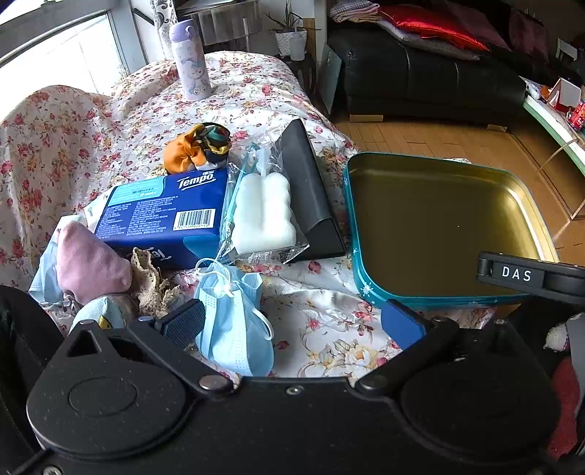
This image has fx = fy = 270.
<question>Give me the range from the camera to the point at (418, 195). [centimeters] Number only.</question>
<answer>31.5</answer>
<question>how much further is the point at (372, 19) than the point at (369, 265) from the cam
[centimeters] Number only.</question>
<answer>66.5</answer>
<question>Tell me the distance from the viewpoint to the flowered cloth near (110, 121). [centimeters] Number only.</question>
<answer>46.2</answer>
